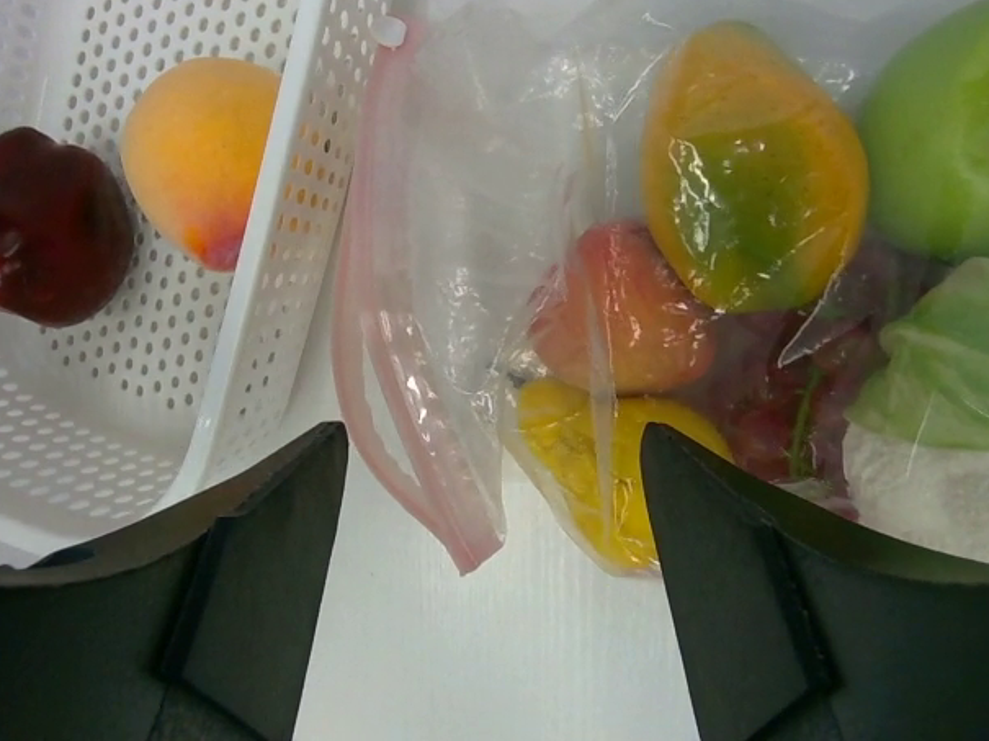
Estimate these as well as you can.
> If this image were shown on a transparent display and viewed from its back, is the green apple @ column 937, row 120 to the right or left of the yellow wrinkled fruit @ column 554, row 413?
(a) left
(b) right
(a)
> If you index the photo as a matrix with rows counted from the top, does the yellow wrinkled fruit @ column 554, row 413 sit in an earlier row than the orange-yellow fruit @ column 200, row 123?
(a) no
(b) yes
(a)
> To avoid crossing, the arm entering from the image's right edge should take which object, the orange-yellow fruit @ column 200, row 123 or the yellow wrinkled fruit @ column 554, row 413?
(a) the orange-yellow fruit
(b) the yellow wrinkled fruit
(b)
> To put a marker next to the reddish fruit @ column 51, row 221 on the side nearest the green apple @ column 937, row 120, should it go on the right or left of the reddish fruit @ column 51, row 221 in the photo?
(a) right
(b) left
(a)
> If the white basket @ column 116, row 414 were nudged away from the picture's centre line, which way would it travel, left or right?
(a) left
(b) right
(a)
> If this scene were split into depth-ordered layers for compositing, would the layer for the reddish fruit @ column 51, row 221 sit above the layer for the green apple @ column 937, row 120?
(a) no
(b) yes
(a)
